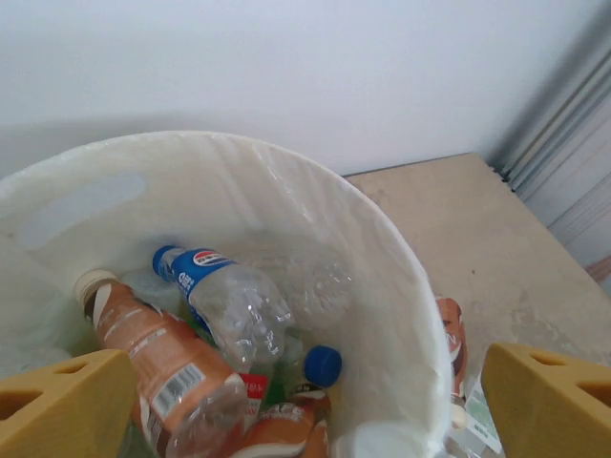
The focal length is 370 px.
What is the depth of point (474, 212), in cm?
70.1
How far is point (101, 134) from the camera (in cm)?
45.7
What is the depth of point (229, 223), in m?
0.314
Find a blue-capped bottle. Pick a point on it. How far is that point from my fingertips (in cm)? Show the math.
Where the fingertips would meet: pixel (304, 362), depth ≈ 9.4 cm
Blue-capped bottle: pixel (234, 300), depth ≈ 22.8 cm
Ahead = object depth - fingertip depth = 22.8 - 9.4 = 13.4 cm
Right of the fingertips ≈ -4.2 cm
Down from the fingertips ≈ 1.1 cm
Straight-line distance = √(ahead² + right² + down²) = √(13.4² + (-4.2)² + 1.1²) = 14.1 cm
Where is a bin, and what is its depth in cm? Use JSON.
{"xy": [98, 205], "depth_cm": 25.8}
